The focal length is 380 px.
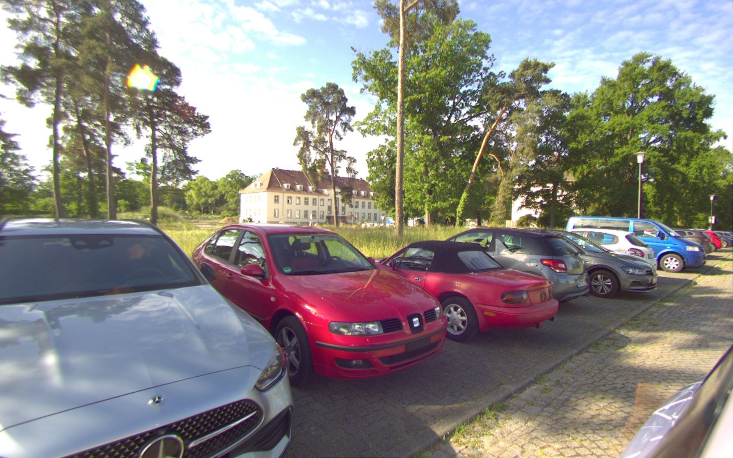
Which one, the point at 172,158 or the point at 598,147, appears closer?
the point at 172,158

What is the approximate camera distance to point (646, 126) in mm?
56686

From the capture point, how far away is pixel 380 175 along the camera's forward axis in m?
75.0

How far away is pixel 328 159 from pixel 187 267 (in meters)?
53.7

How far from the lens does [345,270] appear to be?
4.16m

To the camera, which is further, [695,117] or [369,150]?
[369,150]

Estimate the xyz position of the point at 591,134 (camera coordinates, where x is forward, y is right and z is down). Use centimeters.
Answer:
(6157, 3742, -1411)

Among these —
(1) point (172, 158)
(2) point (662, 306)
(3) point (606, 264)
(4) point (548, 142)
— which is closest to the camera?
(2) point (662, 306)

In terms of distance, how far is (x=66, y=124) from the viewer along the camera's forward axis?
139ft

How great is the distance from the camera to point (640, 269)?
8353 millimetres

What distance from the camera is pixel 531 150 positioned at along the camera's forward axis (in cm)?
4313

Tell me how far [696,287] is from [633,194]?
53.0m

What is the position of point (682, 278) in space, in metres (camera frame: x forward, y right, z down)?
(11.75, 9.96, 1.60)

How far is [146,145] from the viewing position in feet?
127

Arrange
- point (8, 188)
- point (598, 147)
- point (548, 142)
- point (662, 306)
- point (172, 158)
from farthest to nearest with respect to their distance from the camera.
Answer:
point (8, 188) > point (548, 142) > point (598, 147) > point (172, 158) > point (662, 306)

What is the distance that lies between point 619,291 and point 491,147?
39728 millimetres

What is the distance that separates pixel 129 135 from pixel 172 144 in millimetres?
4538

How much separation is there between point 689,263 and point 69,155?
5684 cm

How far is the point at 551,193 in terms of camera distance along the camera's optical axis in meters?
55.1

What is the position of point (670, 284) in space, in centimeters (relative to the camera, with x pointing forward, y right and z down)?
(1039, 848, 157)

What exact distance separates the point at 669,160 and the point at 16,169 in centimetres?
11631

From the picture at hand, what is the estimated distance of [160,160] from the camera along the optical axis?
43735 millimetres

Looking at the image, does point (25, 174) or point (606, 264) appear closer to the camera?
point (606, 264)
